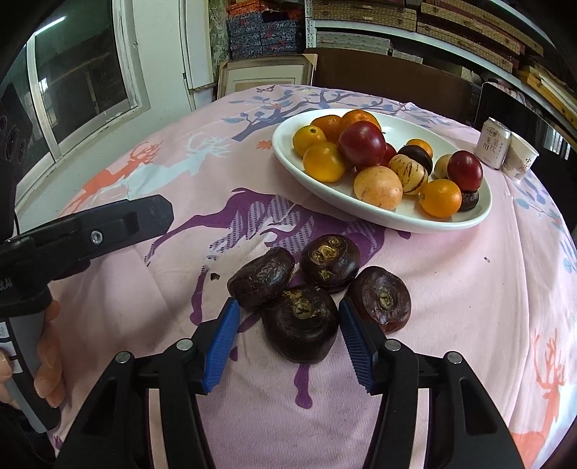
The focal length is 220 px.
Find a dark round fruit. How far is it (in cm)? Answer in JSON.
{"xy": [299, 319], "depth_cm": 11.0}
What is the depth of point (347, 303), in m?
0.11
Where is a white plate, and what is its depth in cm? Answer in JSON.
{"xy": [407, 217], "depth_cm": 13.0}
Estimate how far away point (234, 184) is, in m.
0.22
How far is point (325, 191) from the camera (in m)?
0.15
